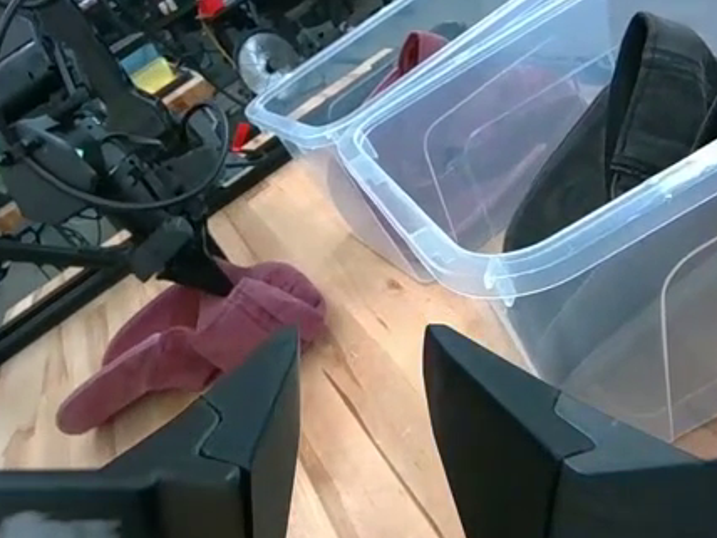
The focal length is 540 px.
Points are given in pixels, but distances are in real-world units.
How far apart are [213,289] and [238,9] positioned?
4.39m

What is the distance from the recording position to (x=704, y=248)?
190 millimetres

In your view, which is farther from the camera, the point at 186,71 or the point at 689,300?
the point at 186,71

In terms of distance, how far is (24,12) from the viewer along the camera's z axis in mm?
412

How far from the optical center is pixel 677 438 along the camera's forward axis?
0.26 meters

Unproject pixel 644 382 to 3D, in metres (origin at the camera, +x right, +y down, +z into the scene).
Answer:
(0.115, 0.046, 0.227)

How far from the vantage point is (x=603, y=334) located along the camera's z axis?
8.09 inches

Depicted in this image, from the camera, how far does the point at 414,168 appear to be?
332mm

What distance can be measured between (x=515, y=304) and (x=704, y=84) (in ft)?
0.66

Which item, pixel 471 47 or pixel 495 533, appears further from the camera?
pixel 471 47

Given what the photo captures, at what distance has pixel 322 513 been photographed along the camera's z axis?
0.31 meters

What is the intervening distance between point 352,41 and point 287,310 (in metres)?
0.24

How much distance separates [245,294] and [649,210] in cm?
32.5

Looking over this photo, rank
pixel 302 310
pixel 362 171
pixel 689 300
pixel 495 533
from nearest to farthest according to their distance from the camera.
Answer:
pixel 495 533, pixel 689 300, pixel 362 171, pixel 302 310

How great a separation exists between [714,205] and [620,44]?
0.17 meters

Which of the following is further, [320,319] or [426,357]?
[320,319]

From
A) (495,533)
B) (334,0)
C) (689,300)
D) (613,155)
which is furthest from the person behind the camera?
(334,0)

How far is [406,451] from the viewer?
0.32 m

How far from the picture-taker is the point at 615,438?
6.7cm

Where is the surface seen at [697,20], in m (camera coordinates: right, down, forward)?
(0.193, -0.141, 0.320)

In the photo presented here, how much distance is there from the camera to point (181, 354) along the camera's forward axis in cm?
42.4

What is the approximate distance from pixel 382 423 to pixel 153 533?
12.44 inches

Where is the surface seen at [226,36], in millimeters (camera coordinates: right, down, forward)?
(-1058, -1868, 4274)
